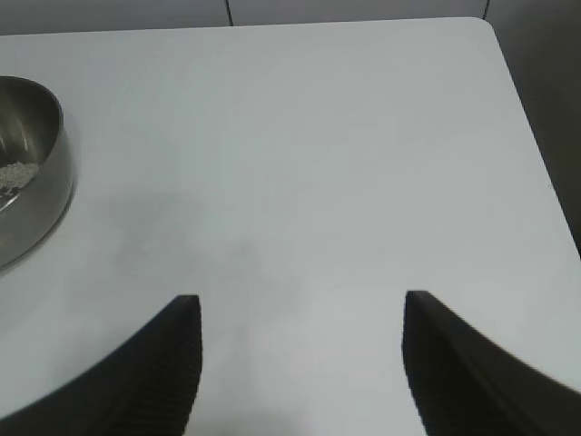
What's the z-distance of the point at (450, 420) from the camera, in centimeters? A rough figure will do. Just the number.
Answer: 9
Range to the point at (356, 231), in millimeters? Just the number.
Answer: 401
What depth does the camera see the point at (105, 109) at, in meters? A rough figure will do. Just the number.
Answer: 0.52
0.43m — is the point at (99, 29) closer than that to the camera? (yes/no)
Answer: no
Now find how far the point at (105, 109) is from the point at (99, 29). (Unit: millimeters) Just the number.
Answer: 226
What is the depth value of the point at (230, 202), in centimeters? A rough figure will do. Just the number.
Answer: 43
